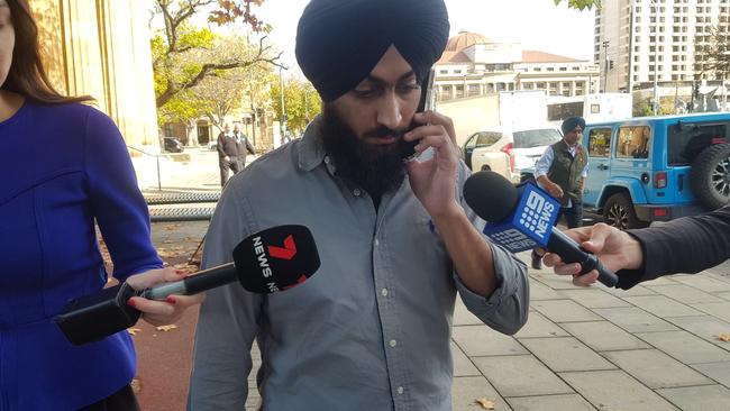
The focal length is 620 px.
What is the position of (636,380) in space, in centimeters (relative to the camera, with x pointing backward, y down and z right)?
(-430, 121, 189)

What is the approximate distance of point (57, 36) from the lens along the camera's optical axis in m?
11.9

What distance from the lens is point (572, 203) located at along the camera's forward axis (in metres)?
7.69

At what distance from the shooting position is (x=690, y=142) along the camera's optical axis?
27.9ft

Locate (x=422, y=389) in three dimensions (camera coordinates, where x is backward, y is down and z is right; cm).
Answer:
(-150, 45, 14)

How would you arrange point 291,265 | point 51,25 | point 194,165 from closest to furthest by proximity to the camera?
point 291,265 < point 51,25 < point 194,165

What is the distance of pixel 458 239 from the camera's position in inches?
55.8

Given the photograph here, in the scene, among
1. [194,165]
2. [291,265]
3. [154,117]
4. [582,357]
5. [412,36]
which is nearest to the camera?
[291,265]

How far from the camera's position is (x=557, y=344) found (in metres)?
5.11

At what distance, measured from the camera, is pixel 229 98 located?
4684 centimetres

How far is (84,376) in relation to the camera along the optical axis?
62.9 inches

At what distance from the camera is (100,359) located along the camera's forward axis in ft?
5.37

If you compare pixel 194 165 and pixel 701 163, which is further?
pixel 194 165

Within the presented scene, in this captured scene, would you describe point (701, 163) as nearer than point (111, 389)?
No

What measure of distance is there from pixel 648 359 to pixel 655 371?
9.2 inches

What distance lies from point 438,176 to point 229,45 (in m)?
38.3

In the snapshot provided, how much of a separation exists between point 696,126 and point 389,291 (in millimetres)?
8441

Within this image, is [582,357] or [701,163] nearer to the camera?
[582,357]

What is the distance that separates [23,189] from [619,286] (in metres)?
1.53

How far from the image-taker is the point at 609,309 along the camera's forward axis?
19.8 feet

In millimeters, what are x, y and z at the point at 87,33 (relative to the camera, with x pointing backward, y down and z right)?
(-13438, -3748, -6043)

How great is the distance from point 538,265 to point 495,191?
6.10 metres

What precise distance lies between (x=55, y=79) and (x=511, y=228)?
11.3 metres
